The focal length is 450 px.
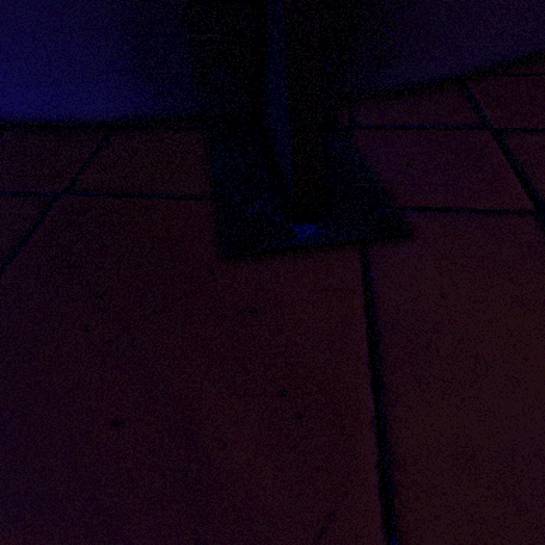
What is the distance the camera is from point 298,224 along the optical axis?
117 cm

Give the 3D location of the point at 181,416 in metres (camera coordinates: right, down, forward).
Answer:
(-0.17, 0.25, 0.83)

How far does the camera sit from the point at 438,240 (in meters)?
1.14

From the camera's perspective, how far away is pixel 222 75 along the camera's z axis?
1.32m

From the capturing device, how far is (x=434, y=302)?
3.31 feet

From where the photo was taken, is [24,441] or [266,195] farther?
[266,195]

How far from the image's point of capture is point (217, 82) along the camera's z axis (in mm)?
1341

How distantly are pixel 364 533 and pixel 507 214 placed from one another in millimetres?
854

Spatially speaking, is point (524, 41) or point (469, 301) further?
point (524, 41)

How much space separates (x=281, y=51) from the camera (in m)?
1.01

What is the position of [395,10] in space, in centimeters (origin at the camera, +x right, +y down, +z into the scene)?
(38, -82, 136)

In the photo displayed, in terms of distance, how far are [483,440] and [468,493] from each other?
94 mm

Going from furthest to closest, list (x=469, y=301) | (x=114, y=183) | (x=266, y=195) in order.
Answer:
(x=114, y=183) > (x=266, y=195) > (x=469, y=301)

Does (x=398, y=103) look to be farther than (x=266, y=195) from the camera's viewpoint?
Yes

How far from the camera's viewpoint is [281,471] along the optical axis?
0.77 m

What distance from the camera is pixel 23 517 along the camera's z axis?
71 centimetres

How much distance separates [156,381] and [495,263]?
2.57 feet

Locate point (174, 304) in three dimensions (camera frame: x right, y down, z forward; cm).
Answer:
(-22, 7, 100)

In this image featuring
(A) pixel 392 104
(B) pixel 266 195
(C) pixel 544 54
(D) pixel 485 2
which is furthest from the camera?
(C) pixel 544 54

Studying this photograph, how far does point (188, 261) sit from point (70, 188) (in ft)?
1.77

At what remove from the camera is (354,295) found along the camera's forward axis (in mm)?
1021

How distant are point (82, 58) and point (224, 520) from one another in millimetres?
1312

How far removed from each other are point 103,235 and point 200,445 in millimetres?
637
